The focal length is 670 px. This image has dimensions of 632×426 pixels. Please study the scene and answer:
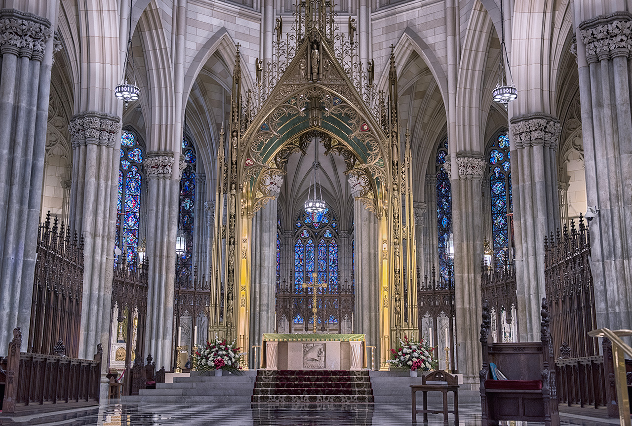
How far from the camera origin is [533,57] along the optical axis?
18.2 metres

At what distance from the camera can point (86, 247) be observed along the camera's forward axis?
667 inches

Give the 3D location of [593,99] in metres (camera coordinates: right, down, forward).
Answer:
(5.34, -2.17, 12.92)

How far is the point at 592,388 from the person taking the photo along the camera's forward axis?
1159 cm

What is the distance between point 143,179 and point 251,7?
1028 centimetres

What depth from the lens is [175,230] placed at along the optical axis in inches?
862

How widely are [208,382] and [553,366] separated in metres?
8.59

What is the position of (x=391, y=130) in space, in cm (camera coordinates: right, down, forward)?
(194, -213, 1734)

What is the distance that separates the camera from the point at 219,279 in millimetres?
16594

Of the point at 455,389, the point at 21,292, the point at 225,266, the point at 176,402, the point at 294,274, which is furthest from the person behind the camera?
the point at 294,274

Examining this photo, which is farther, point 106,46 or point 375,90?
point 375,90

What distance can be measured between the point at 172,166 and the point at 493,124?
1595cm

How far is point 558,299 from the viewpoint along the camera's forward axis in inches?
631

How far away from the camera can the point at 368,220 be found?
81.3 ft

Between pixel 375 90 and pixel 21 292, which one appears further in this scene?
pixel 375 90

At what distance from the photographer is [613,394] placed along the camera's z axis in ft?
33.9

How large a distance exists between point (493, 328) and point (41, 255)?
16193 millimetres

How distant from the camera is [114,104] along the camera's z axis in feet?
59.4

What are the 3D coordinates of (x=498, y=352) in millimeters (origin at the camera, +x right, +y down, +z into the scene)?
(2753, 2101, 10141)

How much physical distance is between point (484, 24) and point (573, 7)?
846 cm

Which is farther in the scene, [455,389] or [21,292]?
[21,292]

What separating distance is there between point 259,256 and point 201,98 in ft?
28.3

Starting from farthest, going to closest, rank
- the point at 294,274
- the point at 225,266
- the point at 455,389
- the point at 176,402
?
the point at 294,274 > the point at 225,266 > the point at 176,402 > the point at 455,389
